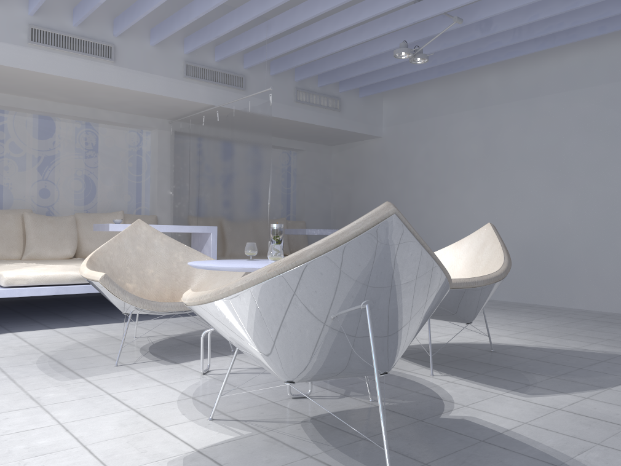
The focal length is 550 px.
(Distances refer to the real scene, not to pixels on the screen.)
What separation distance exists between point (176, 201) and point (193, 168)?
540mm

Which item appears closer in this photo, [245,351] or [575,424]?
[245,351]

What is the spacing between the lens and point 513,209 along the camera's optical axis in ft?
19.1

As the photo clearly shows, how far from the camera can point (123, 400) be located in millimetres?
2164

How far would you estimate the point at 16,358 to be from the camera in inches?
113

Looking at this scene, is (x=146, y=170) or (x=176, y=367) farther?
(x=146, y=170)

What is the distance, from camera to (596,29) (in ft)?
15.6

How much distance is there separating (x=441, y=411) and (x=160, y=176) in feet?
16.3

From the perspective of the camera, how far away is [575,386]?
2.47 meters

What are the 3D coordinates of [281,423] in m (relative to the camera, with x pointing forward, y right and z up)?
(1.93, -0.10, -0.67)

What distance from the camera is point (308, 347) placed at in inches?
63.3

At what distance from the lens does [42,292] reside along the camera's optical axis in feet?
11.9

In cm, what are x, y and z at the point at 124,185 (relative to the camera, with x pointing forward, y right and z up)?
(623, -213, 54)

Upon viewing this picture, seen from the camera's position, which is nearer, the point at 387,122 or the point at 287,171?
the point at 387,122

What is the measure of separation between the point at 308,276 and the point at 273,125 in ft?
17.5

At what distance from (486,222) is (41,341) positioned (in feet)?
15.0

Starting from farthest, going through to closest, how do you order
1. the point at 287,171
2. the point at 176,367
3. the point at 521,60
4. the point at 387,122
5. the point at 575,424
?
the point at 287,171
the point at 387,122
the point at 521,60
the point at 176,367
the point at 575,424

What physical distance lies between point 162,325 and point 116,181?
2.77 meters

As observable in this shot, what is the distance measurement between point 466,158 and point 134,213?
153 inches

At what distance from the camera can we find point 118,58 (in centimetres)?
498

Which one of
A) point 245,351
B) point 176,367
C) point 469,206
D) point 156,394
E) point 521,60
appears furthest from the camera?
point 469,206

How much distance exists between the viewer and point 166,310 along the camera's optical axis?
2840mm

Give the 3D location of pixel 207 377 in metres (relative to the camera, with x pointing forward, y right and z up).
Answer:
(2.54, -0.48, -0.67)
